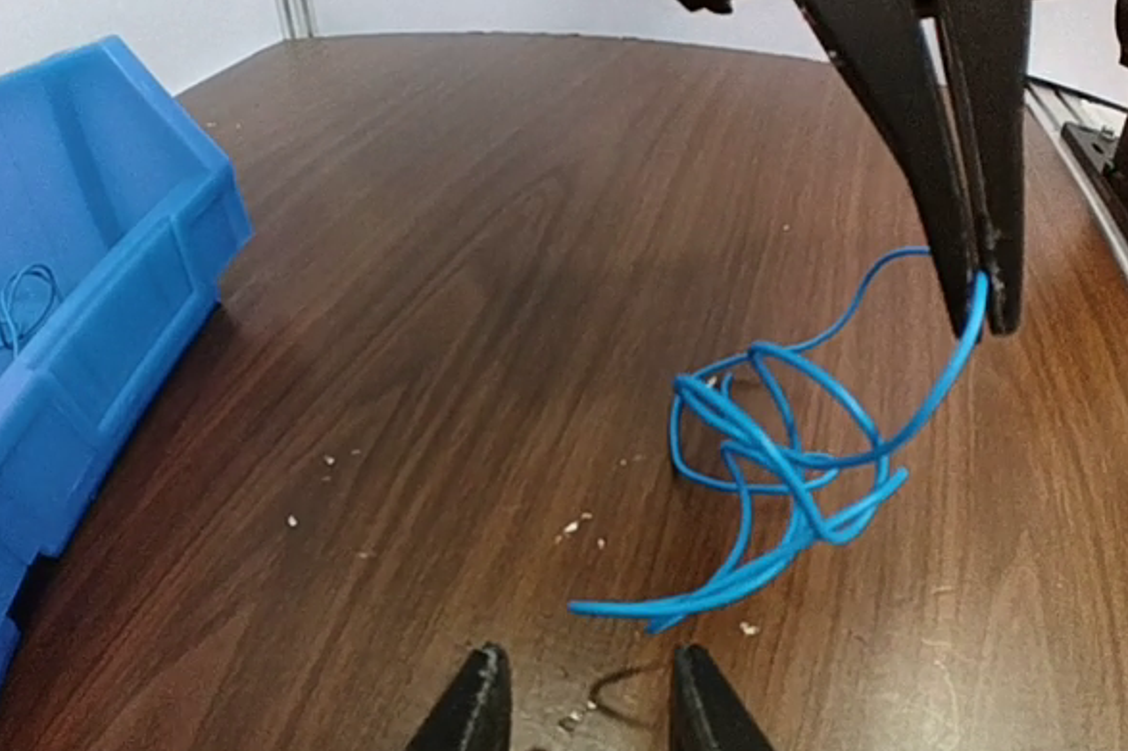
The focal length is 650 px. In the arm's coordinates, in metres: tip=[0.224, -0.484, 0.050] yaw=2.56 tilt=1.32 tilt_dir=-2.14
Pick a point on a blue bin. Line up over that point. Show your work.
Blue bin: at (87, 175)
Spot straight below the gripper: (598, 735)
Error right in the image: about -0.198 m
Error up in the image: about 0.155 m
Image right, in the arm's axes = (cos(yaw), sin(yaw)) = (cos(2.56), sin(2.56)) = (-0.836, 0.549)
Image up, in the arm's axes = (-sin(yaw), cos(yaw)) = (-0.549, -0.836)
Move = error right * image right + error up * image up = -0.198 * (-0.836, 0.549) + 0.155 * (-0.549, -0.836) = (0.080, -0.238) m
Target = tip + move = (0.224, -0.484) + (0.080, -0.238) = (0.304, -0.722) m
Distance to move = sqrt(0.080^2 + (-0.238)^2) = 0.251 m
Lined up before the move (within 0.02 m)? 0.251 >= 0.02, so no
